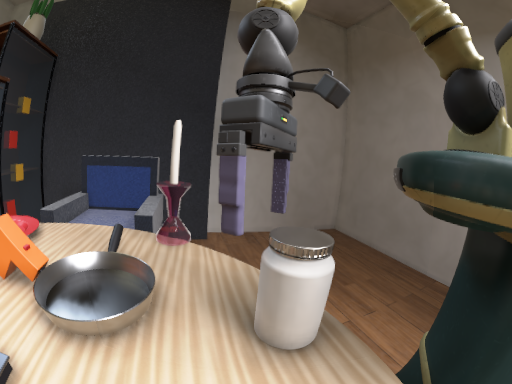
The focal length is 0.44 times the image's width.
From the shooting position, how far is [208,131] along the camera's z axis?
2.36 meters

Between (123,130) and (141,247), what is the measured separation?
210.7 cm

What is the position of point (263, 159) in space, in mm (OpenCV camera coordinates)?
(96, -416, 2878)

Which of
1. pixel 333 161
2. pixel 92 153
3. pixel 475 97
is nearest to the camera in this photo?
pixel 475 97

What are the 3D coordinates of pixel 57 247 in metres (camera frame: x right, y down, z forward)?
(-0.457, 0.128, 0.369)

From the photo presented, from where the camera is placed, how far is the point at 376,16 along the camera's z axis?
2.27 metres

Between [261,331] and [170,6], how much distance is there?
10.095 ft

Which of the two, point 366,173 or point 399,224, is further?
point 366,173

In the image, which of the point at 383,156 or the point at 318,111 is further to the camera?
the point at 318,111

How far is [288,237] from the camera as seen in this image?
23.7 centimetres

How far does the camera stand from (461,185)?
0.15 m

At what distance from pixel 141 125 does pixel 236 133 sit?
2.36 m

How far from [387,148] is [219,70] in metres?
2.20

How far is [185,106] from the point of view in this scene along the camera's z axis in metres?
2.23

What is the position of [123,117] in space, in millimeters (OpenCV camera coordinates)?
(-1409, -792, 2036)

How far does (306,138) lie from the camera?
301.9 centimetres

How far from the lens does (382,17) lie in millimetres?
2171

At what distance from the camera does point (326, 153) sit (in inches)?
124.39

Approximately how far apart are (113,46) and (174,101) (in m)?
1.06

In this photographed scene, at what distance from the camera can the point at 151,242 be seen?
50.9 cm

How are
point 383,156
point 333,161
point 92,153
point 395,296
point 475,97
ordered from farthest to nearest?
point 333,161 → point 383,156 → point 92,153 → point 395,296 → point 475,97

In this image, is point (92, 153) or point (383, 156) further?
point (383, 156)

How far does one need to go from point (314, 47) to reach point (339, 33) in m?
0.68
